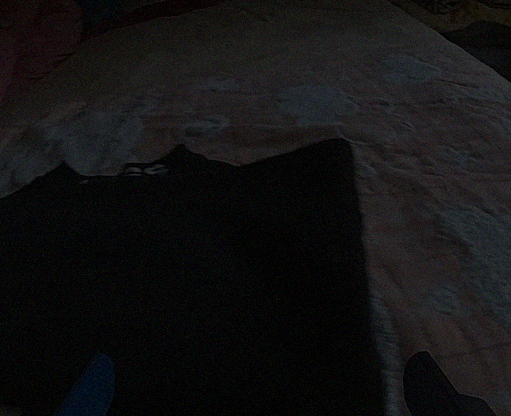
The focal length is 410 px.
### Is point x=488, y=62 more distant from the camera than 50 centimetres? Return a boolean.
True

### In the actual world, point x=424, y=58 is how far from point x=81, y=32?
Best guess: 138.4 centimetres.

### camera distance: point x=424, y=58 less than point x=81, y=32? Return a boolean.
True

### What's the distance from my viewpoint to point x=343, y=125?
Roughly 39.4 centimetres.

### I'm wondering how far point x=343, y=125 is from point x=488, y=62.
The distance is about 124.8 centimetres.

